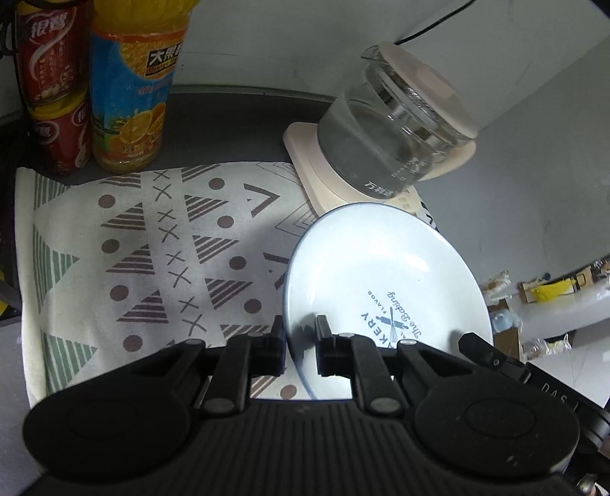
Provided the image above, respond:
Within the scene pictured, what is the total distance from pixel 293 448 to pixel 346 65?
1.395 feet

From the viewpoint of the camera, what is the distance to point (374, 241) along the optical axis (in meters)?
0.197

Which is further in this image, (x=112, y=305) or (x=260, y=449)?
(x=112, y=305)

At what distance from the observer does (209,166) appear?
0.286 meters

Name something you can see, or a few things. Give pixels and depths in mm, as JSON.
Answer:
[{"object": "orange juice bottle", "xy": [133, 92], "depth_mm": 157}, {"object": "patterned cloth", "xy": [160, 244], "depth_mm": 238}]

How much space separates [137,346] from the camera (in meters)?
0.198

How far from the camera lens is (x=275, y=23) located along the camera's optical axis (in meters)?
0.230

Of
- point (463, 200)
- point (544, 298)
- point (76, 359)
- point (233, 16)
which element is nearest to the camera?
point (76, 359)

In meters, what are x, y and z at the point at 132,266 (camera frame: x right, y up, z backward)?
(-0.149, -0.011, -0.218)

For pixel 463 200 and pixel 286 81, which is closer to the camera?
pixel 286 81

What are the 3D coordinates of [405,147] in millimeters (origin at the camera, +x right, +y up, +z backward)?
(102, 106, -255)

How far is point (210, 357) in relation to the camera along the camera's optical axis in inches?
3.59

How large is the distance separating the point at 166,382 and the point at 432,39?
49.9 cm

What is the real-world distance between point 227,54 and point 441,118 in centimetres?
23.5

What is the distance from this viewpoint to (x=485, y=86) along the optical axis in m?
0.482

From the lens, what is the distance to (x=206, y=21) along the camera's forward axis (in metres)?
0.196

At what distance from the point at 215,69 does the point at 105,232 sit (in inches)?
8.46

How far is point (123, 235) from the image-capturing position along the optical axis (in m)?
0.222
